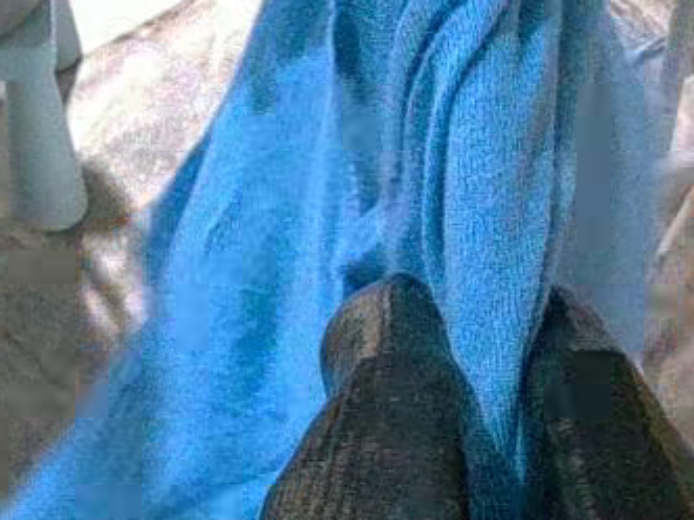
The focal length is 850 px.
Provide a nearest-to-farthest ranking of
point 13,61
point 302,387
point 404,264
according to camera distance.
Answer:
point 404,264 → point 302,387 → point 13,61

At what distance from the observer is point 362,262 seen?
0.105m

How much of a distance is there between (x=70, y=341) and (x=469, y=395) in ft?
3.190

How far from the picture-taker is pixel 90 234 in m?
1.060

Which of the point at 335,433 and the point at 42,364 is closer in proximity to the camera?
the point at 335,433

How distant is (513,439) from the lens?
0.072 meters

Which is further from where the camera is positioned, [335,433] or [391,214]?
[391,214]

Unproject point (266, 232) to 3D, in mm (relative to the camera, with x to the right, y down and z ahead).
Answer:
(-12, -4, 128)

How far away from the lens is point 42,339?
0.978 meters

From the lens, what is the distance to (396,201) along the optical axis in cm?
9.0

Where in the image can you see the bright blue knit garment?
(371, 130)

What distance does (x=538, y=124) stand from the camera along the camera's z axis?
77 mm

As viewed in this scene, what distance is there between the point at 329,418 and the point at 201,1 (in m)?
1.314

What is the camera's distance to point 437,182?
8.1cm

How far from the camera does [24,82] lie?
2.847 ft

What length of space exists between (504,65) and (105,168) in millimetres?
1090

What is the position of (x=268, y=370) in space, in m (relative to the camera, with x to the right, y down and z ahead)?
(-0.011, 0.015, 0.117)

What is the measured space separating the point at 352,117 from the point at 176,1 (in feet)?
4.138
